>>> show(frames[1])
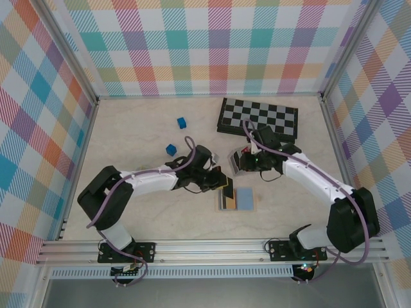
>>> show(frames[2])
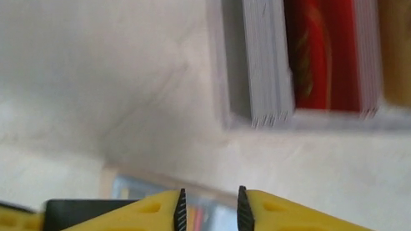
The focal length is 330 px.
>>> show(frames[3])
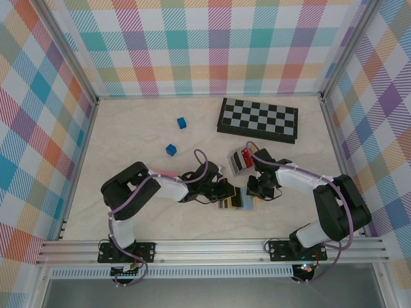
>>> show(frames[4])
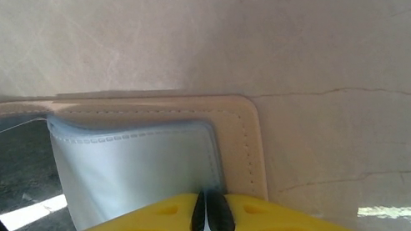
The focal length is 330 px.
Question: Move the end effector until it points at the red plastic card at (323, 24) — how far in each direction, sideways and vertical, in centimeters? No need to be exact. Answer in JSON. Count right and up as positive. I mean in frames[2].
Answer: {"right_cm": 5, "up_cm": 3}

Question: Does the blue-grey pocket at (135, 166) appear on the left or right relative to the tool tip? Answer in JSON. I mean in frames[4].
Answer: {"estimate": "left"}

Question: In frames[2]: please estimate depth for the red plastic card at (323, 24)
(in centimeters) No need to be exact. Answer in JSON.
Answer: {"estimate_cm": 14}

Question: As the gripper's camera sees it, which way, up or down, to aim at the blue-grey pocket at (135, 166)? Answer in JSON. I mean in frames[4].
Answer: {"estimate": "up"}

